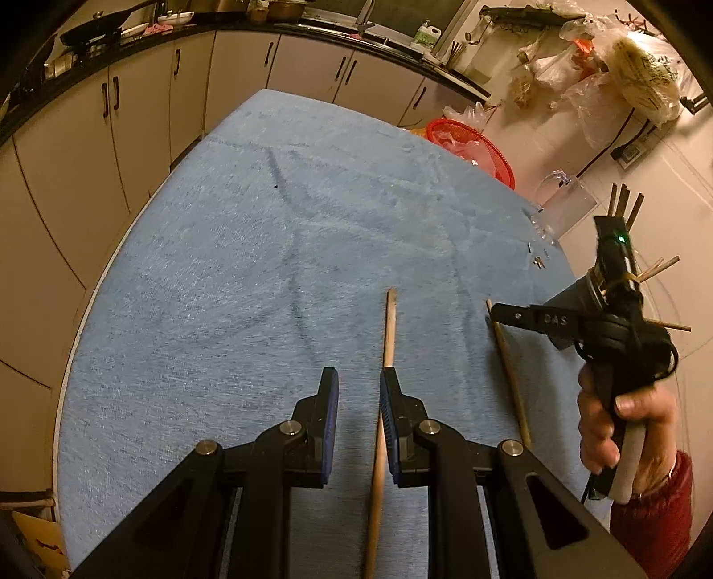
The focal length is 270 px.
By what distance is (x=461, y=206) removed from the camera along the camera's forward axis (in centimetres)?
35.9

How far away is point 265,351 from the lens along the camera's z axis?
0.548 feet

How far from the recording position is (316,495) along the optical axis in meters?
0.134

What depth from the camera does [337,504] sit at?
13.5 cm

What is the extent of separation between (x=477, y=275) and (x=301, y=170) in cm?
22.9

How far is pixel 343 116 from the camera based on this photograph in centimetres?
37.8

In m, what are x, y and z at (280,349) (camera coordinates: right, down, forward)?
(-0.049, 0.028, 0.171)

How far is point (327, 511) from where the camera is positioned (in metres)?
0.131

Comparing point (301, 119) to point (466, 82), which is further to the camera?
point (466, 82)

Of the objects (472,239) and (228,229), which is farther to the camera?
(472,239)

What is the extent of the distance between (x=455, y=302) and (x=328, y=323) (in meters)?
0.132

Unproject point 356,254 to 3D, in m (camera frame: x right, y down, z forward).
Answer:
(0.000, -0.045, 0.235)

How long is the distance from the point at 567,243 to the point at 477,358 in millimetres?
624

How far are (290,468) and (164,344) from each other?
131 mm

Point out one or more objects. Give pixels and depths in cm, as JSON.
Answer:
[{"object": "blue cloth", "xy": [267, 250], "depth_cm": 20.3}]

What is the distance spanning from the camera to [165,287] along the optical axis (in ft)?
0.514

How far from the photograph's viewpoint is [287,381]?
0.536ft

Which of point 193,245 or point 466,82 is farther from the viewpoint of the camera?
point 466,82
